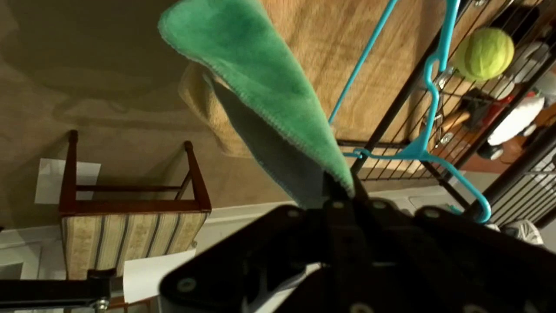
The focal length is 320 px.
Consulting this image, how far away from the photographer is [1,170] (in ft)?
4.509

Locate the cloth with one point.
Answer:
(260, 74)

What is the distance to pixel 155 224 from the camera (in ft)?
4.012

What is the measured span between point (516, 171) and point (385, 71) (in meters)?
0.322

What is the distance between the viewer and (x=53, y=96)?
48.40 inches

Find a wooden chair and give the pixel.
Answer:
[130, 239]

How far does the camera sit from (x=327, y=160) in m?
0.149

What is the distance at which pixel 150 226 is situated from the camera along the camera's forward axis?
1220mm

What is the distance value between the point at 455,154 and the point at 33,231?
6.557 feet

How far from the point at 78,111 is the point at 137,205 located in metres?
0.483

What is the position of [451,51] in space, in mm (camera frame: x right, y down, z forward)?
(326, -204, 609)

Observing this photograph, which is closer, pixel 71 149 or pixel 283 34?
pixel 283 34

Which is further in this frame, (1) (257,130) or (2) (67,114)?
(2) (67,114)

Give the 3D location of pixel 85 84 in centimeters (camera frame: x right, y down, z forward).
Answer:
(-75.5, -28.4, 123.7)

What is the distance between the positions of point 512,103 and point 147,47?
1174 millimetres

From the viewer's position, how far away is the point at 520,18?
0.611m

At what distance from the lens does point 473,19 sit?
58.4 cm

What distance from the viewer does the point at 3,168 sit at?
1374mm

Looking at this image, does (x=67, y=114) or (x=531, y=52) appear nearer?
(x=531, y=52)
